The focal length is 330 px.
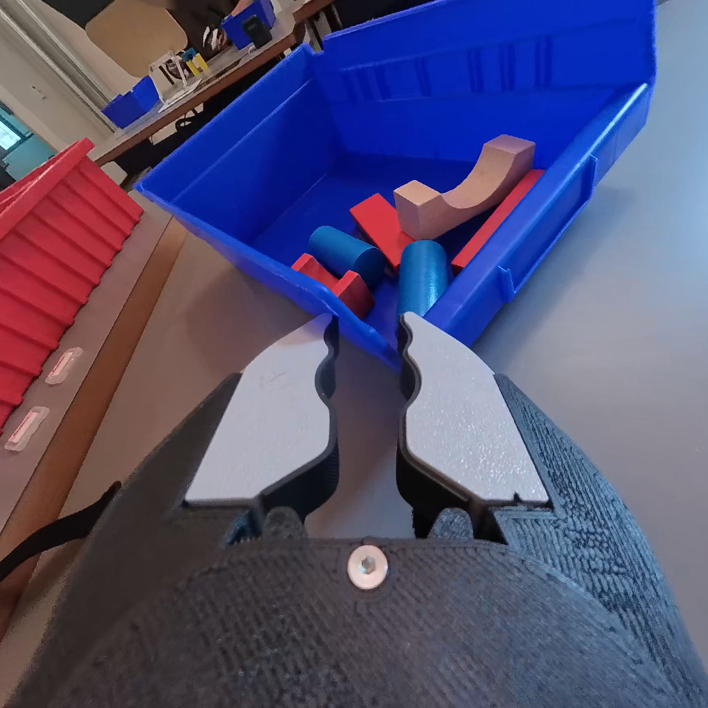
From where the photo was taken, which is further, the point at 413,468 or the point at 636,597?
the point at 413,468

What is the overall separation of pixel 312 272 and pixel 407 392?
5.97 inches

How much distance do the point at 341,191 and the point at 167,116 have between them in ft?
5.276

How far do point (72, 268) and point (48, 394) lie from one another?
6.41 inches

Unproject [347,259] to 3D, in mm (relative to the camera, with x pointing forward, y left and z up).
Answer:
(220, 3, 64)

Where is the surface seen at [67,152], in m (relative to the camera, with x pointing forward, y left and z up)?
(0.407, 0.341, 0.244)

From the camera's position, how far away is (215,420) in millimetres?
82

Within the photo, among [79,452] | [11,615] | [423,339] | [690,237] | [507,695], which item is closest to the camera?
[507,695]

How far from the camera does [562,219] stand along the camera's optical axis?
0.513 feet

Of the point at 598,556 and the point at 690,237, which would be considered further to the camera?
the point at 690,237

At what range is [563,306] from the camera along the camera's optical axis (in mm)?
170

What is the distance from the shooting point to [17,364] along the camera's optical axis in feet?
1.101

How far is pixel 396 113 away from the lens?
0.928 ft

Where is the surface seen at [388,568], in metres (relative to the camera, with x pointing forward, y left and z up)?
(0.051, -0.006, -0.032)

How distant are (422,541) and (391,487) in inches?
4.58

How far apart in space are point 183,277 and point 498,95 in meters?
0.353

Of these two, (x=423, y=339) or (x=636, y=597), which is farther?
(x=423, y=339)

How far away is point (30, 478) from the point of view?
10.19 inches

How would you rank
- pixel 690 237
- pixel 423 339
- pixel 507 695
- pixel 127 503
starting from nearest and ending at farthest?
1. pixel 507 695
2. pixel 127 503
3. pixel 423 339
4. pixel 690 237

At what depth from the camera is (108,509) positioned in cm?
6.5

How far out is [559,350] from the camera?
160 millimetres

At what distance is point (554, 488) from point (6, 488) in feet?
1.192

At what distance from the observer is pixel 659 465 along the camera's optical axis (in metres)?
0.122
